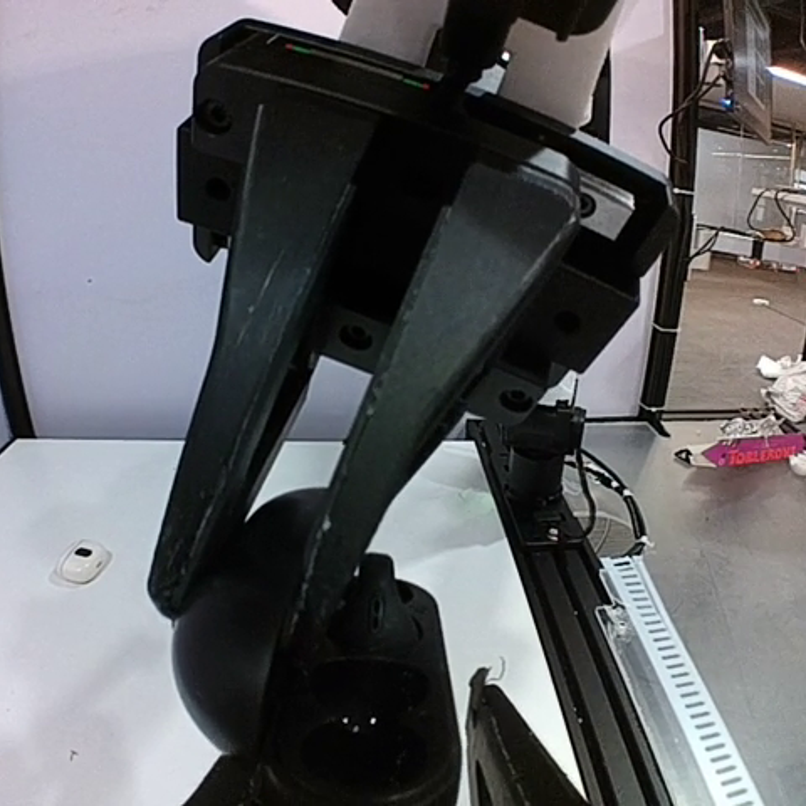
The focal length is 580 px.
How much left-right adjustment before the fingers are lined up with the black charging case seen at (x=366, y=712)? (in centimetres) Number only. Positive means right.
Answer: -0.2
Quick one: depth of the black charging case seen at (x=366, y=712)? (in centimetres) Number only.
Answer: 7.0
Exercise: find the lateral displacement from the fingertips to the domed lid seen at (x=222, y=664). (in centimetres) Number only. Count right as positive.
Answer: -2.0
Vertical offset of the domed lid seen at (x=222, y=664) w.r.t. gripper axis, tool frame. (in centimetres) Number only. Use signs: + is up.
Answer: 3.2
Tell me the distance from the viewpoint to the domed lid seen at (x=222, y=664). (in centimetres) Number only.
Answer: 6.4
